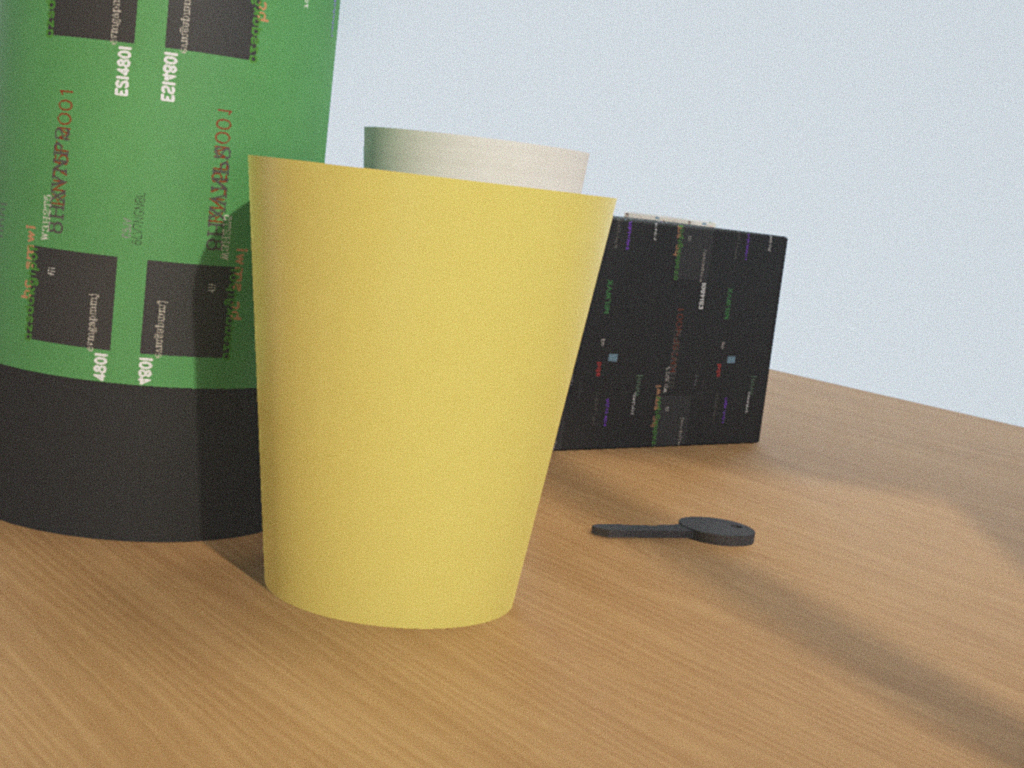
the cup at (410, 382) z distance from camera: 0.30m.
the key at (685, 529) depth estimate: 0.43m.
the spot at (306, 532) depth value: 0.31m.
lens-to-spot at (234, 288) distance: 0.36m.
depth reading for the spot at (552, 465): 0.52m.
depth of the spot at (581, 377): 0.55m.
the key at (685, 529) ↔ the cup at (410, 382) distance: 0.16m.
